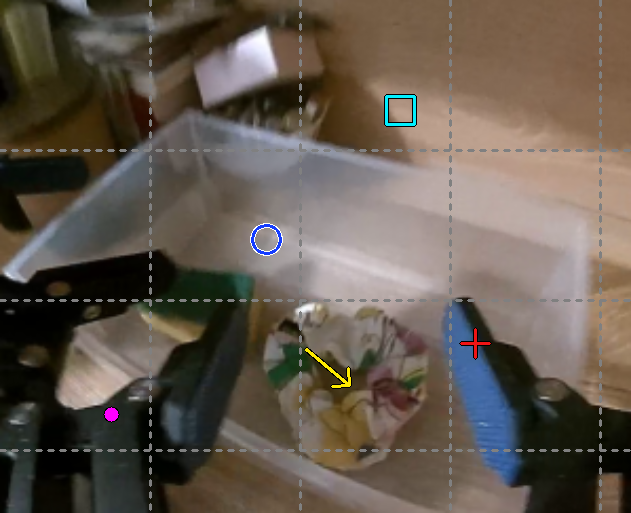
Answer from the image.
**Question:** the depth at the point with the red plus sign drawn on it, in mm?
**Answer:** The point with the red plus sign drawn on it sits about 97 mm away.

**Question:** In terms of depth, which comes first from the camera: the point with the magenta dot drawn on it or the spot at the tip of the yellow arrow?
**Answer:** Should be the point with the magenta dot drawn on it.

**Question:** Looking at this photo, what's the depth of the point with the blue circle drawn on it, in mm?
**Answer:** About 288 mm.

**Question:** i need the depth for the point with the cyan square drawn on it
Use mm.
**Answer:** 313 mm, roughly.

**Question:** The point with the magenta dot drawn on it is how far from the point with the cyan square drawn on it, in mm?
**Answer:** Approximately 300 mm.

